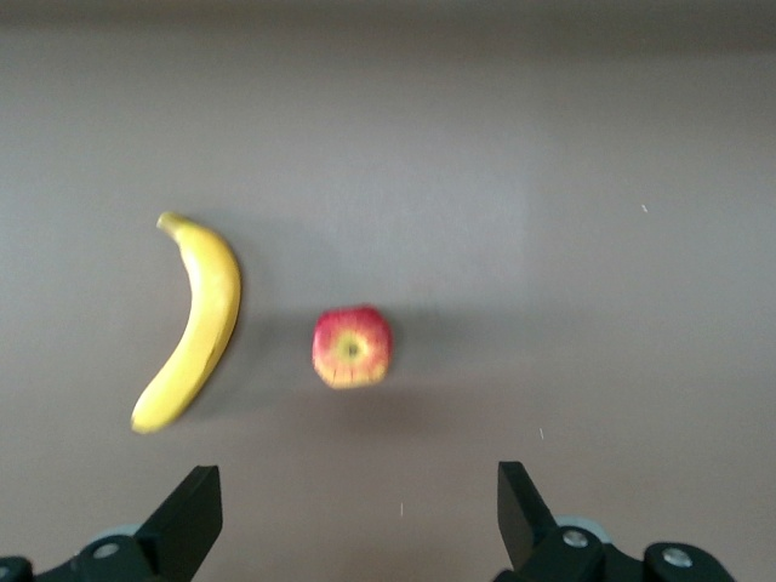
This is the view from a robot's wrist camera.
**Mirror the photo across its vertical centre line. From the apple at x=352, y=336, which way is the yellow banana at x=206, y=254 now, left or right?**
Right.

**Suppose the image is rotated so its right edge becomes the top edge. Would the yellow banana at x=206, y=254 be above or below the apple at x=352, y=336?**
Below.

